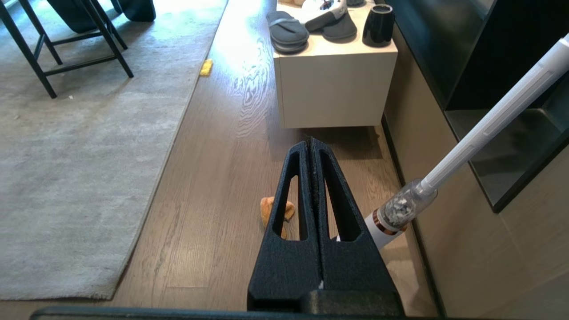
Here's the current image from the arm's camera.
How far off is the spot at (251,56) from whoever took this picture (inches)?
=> Roughly 66.4 in.
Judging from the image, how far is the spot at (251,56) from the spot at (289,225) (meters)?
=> Roughly 1.104 m.
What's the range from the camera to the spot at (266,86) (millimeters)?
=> Roughly 1471 mm.
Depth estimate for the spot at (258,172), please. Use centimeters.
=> Roughly 109.7 cm.
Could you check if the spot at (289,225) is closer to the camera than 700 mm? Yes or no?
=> No.
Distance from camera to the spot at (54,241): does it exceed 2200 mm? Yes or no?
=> No.
